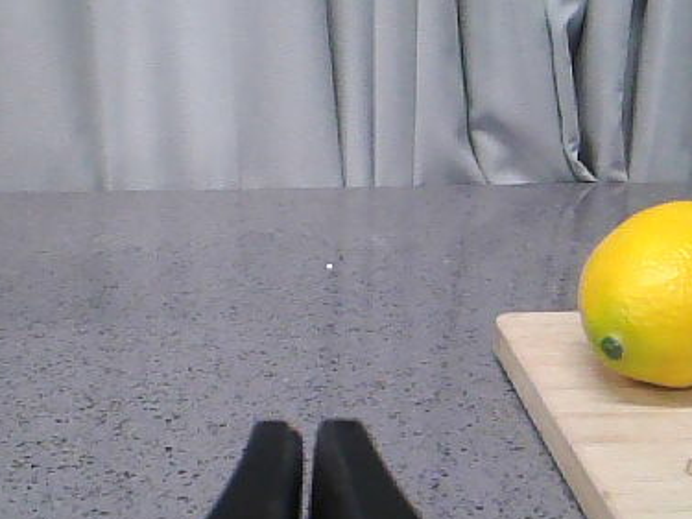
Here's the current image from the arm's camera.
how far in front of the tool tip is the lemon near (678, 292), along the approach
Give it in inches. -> about 7.8in
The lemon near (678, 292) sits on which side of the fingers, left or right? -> right
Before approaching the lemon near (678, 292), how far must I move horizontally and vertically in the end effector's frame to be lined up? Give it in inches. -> right: 5.3in / down: 2.5in
